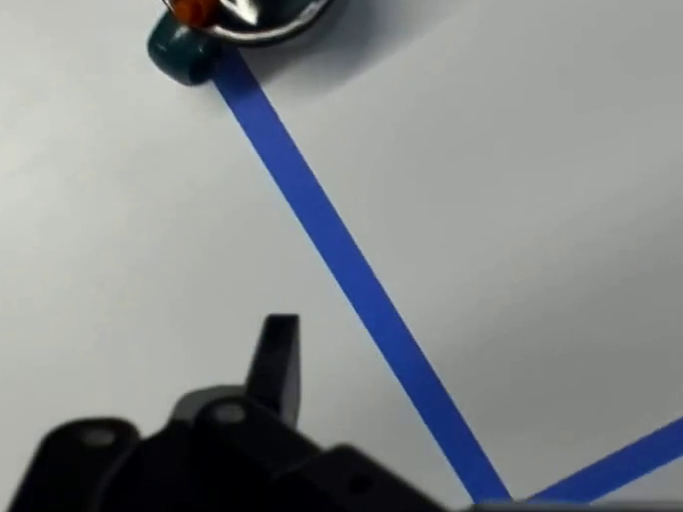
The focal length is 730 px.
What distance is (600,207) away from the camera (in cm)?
45.2

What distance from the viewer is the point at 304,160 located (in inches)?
18.14

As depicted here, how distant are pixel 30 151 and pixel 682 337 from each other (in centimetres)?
43.4

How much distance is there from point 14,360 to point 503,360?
330 mm

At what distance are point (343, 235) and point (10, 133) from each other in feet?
0.73

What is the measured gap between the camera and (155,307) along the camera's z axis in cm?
48.8

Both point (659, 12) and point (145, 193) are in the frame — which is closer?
point (659, 12)

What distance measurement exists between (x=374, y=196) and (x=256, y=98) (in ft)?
0.31

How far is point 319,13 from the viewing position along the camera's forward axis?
0.37 metres

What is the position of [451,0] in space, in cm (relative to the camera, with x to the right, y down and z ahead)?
(6.6, -15.3, 43.5)

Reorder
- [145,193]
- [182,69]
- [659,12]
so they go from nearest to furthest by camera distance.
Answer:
[182,69] → [659,12] → [145,193]

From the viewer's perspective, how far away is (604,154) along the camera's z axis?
1.462 feet

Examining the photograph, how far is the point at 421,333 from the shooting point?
1.561ft

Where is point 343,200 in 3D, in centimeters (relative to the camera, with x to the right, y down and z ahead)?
(0.1, -3.5, 46.4)

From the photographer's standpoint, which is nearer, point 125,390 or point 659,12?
point 659,12

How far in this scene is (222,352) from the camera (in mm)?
490

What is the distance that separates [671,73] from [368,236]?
20.7 centimetres

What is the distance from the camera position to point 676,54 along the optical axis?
0.43 meters

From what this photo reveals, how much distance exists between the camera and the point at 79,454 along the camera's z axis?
104 mm

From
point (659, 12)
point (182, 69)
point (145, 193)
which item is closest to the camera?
point (182, 69)

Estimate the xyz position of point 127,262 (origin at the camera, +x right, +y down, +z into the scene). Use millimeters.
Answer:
(-141, 5, 483)

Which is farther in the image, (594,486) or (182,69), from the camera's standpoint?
(594,486)
